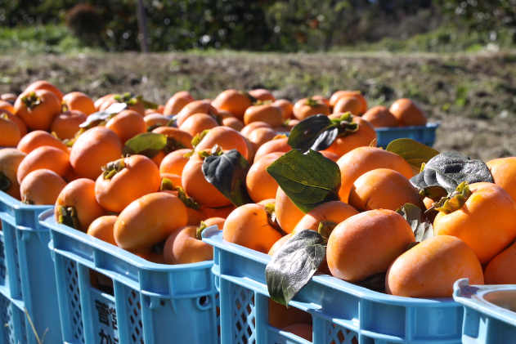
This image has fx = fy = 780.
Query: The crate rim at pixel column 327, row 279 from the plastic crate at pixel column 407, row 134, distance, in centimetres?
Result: I get 84.8 centimetres.
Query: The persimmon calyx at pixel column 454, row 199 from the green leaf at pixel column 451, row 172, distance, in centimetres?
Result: I get 7.7 centimetres.
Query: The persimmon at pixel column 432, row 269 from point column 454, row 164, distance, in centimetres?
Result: I get 17.5 centimetres.
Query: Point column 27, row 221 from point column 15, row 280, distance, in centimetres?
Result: I get 11.9 centimetres.
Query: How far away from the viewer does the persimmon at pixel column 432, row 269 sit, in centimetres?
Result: 62.2 centimetres.
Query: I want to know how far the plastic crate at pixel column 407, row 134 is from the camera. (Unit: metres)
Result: Depth: 1.458 metres.
